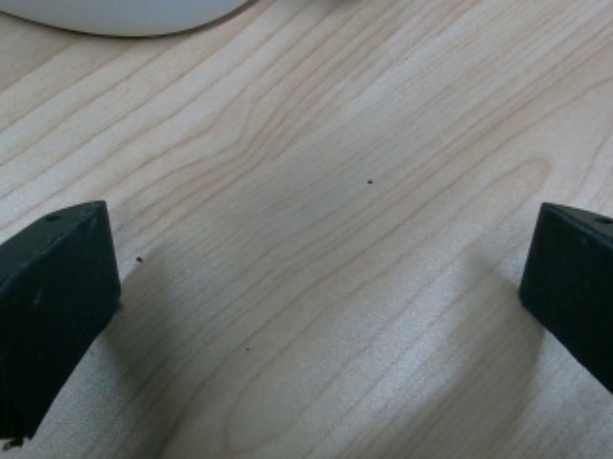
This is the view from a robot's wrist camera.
| depth reading for point (x=41, y=287) (mm) | 60 |
| distance between point (x=307, y=217) and point (x=533, y=171) (mm) | 62 |
| depth at point (x=533, y=171) (mm) | 112 |
